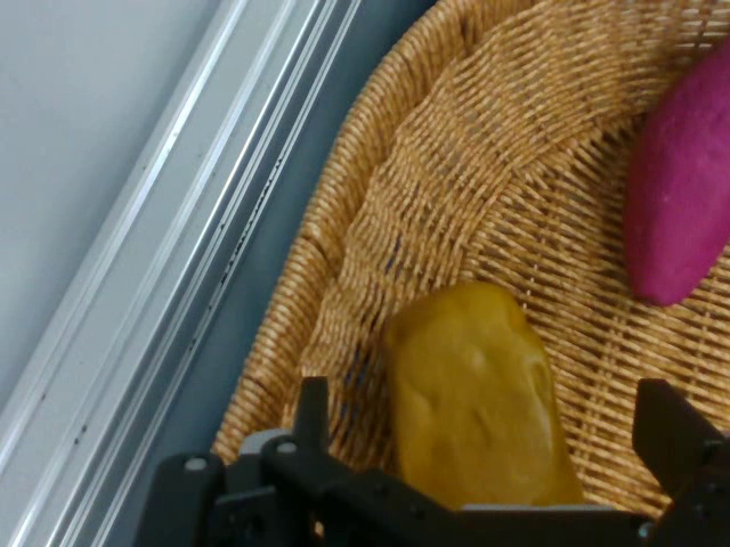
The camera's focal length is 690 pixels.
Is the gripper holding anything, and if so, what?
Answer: Nothing, it looks open.
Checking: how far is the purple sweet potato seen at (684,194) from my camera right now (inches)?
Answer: Approximately 9.3 in.
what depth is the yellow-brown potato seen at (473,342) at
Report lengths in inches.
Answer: Approximately 8.5 in.
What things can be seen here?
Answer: There is a wicker basket, a yellow-brown potato-like item, a purple sweet potato-like item, a metal rail and a dark gripper.
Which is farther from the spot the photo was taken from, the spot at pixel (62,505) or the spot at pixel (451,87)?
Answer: The spot at pixel (62,505).
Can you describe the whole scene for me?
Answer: A woven basket holds a yellow-brown, potato-like item and a smooth purple item that is cut off by the right edge. A silvery metal rail runs diagonally beside the basket on the left. Dark gripper fingers reach in from the bottom of the view.
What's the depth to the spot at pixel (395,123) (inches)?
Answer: Approximately 9.4 in.
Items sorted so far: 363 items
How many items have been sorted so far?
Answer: 363 items
